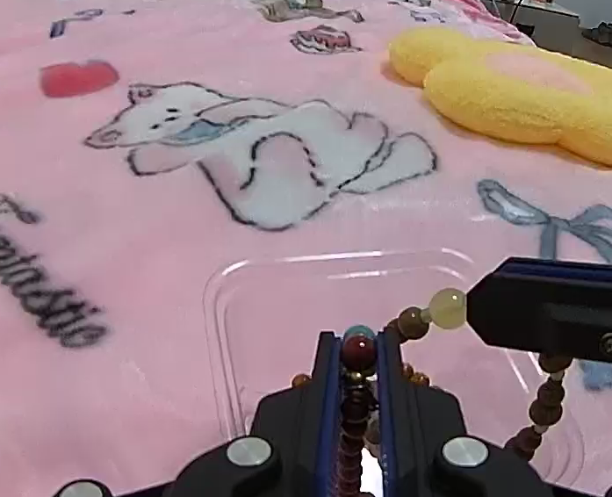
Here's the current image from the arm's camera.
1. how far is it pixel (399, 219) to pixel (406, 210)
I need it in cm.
1.3
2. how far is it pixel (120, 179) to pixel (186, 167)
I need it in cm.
4.5
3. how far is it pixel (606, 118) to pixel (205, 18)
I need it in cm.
52.9
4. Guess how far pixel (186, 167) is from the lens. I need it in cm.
35.0
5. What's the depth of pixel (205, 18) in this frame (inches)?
27.2
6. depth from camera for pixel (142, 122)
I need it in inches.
16.8
